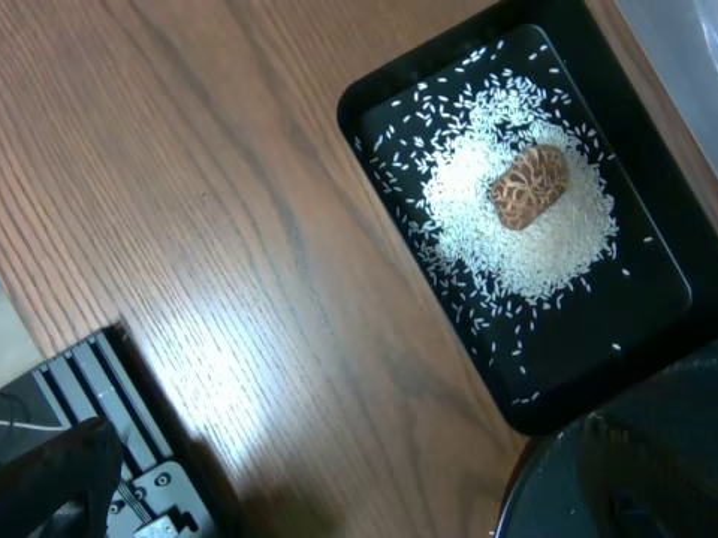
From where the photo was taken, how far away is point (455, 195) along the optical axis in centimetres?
36.2

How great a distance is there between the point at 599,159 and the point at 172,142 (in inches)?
12.63

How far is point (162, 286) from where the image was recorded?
1.191ft

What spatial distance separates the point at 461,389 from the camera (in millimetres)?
365

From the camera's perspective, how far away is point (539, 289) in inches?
14.33

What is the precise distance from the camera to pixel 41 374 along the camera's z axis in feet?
1.13

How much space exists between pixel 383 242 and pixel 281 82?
143 millimetres

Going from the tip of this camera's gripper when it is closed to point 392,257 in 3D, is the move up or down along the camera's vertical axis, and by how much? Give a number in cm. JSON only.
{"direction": "up", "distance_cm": 4.2}

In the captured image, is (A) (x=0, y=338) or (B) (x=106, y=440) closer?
(B) (x=106, y=440)

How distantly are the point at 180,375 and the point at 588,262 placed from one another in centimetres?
31.8

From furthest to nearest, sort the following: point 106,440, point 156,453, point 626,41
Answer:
point 626,41, point 156,453, point 106,440

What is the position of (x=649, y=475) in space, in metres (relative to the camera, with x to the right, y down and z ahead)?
(0.045, 0.032, 0.075)

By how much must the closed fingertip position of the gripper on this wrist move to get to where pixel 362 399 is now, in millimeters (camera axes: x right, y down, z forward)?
(6, 64, 269)

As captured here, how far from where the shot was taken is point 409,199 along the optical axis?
1.189 ft

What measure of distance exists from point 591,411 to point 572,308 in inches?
2.94

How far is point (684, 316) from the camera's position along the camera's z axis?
14.47 inches

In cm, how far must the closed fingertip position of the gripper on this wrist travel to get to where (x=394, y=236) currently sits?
27.6

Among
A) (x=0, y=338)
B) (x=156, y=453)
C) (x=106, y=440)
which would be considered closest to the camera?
(x=106, y=440)

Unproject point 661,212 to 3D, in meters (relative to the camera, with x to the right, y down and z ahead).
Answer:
(0.224, -0.042, 0.361)

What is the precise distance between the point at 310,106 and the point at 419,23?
10.4 centimetres

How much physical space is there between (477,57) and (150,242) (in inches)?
11.15

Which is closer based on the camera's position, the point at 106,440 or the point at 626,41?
the point at 106,440

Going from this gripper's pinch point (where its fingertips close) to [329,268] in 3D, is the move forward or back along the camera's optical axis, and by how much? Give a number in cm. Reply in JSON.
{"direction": "forward", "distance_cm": 27.0}

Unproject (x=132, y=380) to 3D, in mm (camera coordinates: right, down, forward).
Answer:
(-164, 80, 346)

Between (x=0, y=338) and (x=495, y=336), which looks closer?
(x=495, y=336)

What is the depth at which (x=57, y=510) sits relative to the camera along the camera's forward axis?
75mm

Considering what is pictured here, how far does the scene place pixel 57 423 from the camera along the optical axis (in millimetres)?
354
